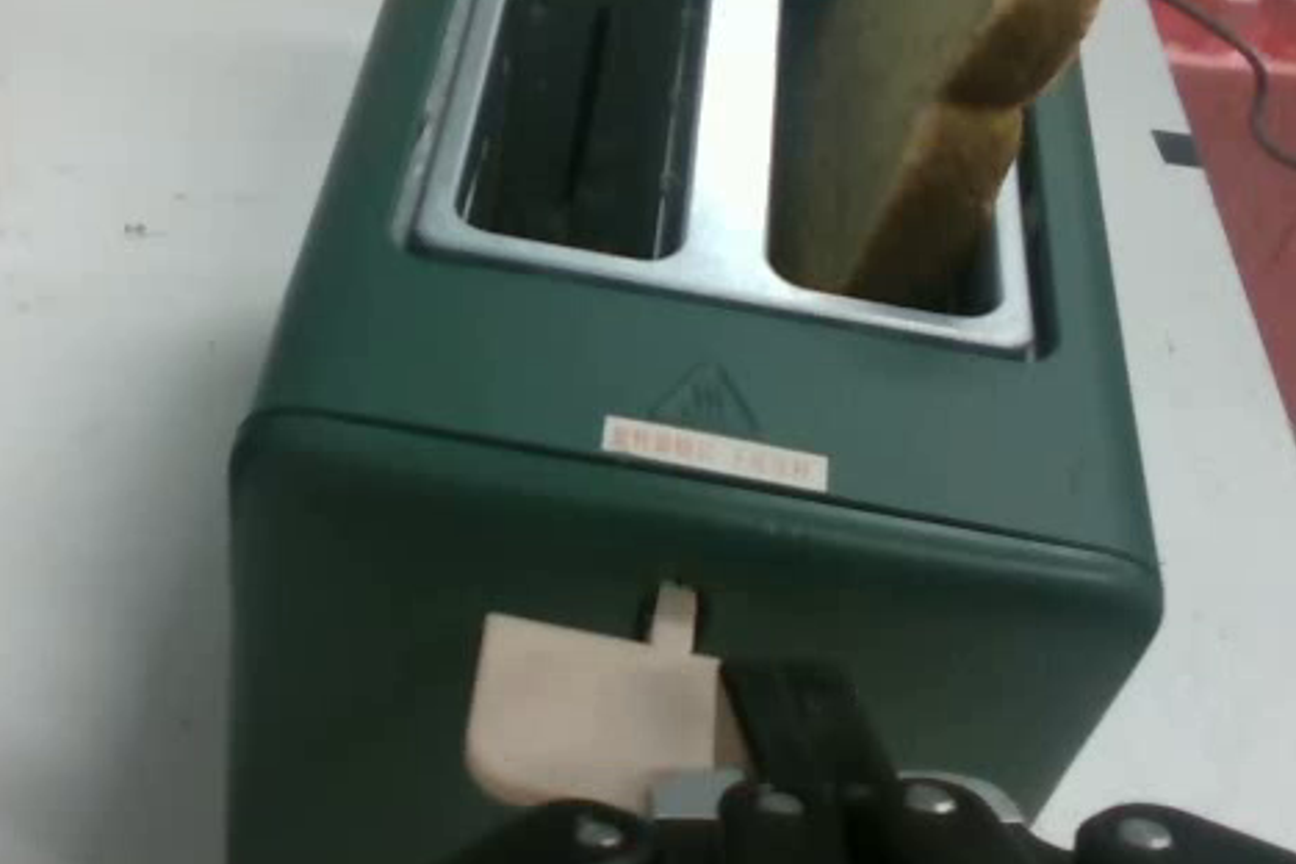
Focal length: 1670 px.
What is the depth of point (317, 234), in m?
0.252
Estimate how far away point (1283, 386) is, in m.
1.234
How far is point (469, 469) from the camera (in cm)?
22.1
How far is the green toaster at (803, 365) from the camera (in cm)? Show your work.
Physical span ≈ 12.4 cm
Edges: (267, 365), (1122, 365)
Apparent span = 1122 - 267 = 855 px
Depth = focal length * physical span / apparent span = 1670 * 12.4 / 855 = 24.2 cm
